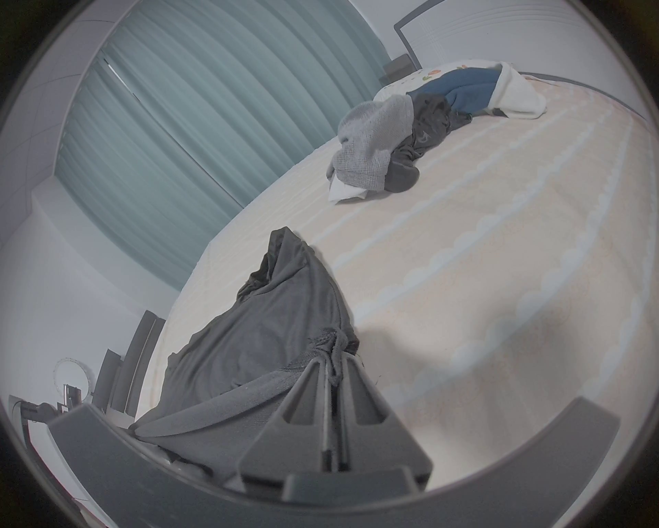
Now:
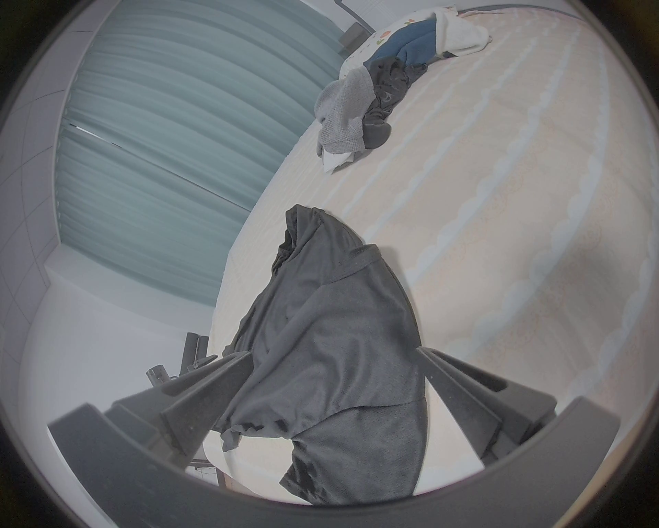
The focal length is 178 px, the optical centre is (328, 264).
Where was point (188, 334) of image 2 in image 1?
[147, 312]
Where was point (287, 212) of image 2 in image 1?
[273, 233]
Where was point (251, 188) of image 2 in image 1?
[250, 185]
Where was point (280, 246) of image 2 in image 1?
[253, 274]
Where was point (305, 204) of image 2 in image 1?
[295, 230]
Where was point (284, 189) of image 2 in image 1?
[280, 200]
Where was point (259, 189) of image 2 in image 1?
[258, 188]
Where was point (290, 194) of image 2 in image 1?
[285, 208]
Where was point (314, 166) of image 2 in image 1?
[319, 187]
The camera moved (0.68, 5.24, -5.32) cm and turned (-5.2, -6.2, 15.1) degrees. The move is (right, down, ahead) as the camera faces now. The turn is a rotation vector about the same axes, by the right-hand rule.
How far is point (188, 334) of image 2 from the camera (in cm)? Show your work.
Same point in image 1: (147, 312)
Lens distortion: too large to triangulate
Estimated depth ~ 183.5 cm
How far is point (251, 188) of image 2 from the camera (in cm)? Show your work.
Same point in image 1: (250, 185)
Lens distortion: too large to triangulate
Estimated depth ~ 140.4 cm
